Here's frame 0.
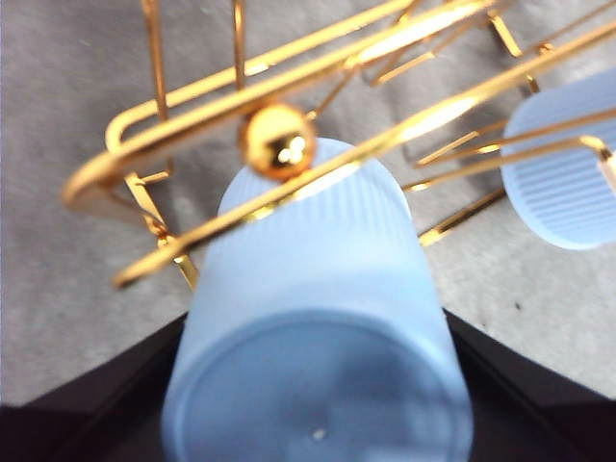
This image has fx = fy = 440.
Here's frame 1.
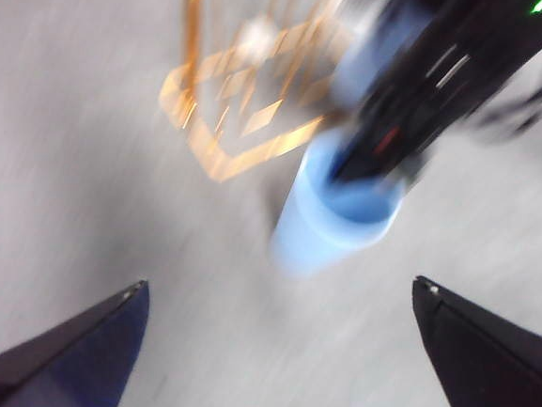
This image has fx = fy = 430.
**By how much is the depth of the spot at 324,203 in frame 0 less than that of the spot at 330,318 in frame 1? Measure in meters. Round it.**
0.28m

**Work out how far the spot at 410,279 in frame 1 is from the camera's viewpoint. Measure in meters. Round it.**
About 0.41m

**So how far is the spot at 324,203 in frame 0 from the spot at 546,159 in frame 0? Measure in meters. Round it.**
About 0.14m

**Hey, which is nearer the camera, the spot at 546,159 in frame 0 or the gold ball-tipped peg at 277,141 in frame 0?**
The gold ball-tipped peg at 277,141 in frame 0

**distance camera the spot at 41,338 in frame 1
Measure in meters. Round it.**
About 0.09m

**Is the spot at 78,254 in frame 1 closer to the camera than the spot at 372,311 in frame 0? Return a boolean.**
False

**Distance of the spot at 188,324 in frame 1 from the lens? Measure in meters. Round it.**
About 0.36m

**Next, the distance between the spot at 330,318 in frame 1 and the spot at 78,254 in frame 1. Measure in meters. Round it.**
About 0.23m

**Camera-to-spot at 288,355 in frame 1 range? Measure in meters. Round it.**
About 0.36m

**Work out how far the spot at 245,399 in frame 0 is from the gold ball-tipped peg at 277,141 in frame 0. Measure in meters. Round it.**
About 0.05m

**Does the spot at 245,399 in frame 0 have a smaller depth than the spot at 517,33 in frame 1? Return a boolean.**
True

